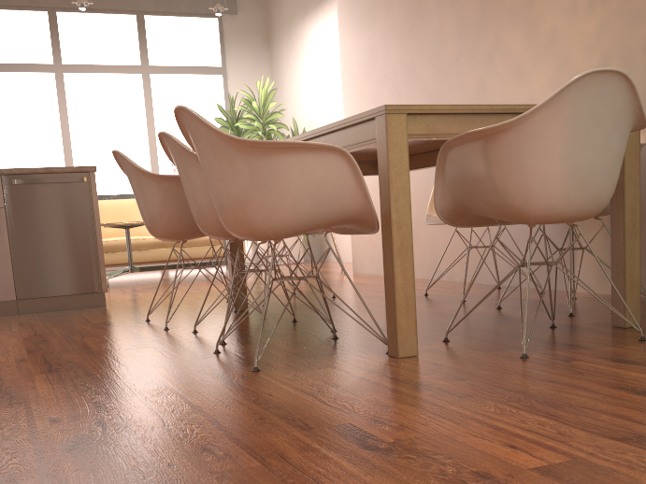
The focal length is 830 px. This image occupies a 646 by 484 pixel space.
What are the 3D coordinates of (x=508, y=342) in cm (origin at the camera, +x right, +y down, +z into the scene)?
(65, 35, 288)

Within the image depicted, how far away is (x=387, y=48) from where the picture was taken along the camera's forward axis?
6.46m

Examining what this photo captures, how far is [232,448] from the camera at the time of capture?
67.3 inches

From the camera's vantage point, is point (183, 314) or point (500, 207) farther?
point (183, 314)

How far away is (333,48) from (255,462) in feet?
26.4

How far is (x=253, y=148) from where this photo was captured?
2632 mm

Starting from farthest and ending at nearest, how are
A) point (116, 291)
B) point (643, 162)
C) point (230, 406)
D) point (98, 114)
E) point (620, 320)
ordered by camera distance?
1. point (98, 114)
2. point (116, 291)
3. point (643, 162)
4. point (620, 320)
5. point (230, 406)

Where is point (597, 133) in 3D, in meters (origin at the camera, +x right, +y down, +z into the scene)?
(0.85, -0.33, 2.59)

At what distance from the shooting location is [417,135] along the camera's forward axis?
2.73 m

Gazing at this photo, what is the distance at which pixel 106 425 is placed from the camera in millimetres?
1995

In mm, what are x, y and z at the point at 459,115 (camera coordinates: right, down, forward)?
(451, -412, 2786)

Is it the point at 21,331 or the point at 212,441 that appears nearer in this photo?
the point at 212,441

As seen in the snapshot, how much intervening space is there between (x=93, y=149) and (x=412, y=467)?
31.2 feet

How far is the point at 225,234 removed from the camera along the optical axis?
11.2ft

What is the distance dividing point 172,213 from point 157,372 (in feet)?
4.52

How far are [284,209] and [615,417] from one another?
1.30 m

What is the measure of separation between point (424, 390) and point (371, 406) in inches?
8.7

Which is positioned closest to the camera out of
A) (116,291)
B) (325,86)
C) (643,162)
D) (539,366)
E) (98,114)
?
(539,366)

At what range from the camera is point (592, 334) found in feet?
9.60

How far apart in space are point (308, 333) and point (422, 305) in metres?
1.01

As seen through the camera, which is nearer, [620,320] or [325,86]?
[620,320]

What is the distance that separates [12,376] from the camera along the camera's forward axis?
285 cm

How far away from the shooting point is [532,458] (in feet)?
4.89
